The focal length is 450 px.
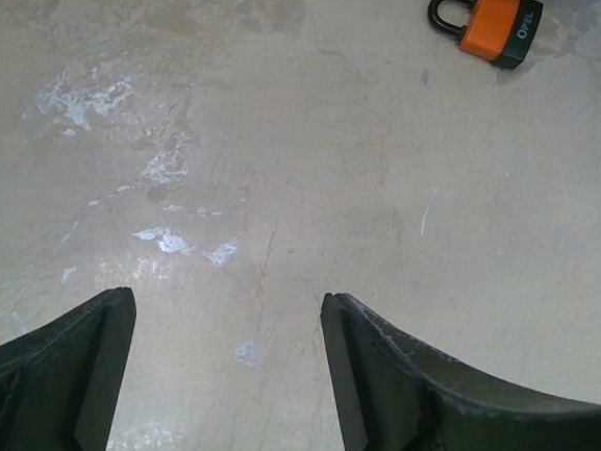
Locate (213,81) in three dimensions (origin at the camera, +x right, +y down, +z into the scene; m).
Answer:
(-0.063, -0.102, 0.313)

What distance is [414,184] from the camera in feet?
1.074

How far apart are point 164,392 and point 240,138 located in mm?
182

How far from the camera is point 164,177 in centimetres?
30.4

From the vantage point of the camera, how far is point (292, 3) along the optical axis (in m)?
0.325

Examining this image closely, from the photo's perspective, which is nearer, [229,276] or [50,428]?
[50,428]

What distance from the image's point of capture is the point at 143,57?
12.11 inches

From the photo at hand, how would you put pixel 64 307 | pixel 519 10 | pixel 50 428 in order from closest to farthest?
pixel 50 428
pixel 64 307
pixel 519 10

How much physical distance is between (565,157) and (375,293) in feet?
0.560

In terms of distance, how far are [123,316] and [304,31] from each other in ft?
0.860

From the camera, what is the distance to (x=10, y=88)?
0.294 meters

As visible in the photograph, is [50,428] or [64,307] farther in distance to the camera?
[64,307]

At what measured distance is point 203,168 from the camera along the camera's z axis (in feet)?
1.011

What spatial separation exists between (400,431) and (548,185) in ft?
1.028

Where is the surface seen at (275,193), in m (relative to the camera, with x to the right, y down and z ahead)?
(-0.018, -0.022, 0.314)

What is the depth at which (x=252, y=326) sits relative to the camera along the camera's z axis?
30.5 cm

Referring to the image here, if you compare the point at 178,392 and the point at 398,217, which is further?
the point at 398,217

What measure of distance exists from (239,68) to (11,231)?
0.642 ft

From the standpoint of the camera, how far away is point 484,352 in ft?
1.069

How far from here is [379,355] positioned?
92mm

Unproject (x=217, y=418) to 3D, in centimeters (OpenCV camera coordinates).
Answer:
(-5.7, 13.1, 29.8)

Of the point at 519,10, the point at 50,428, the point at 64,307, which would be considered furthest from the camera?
the point at 519,10

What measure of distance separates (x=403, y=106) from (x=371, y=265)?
0.116 meters
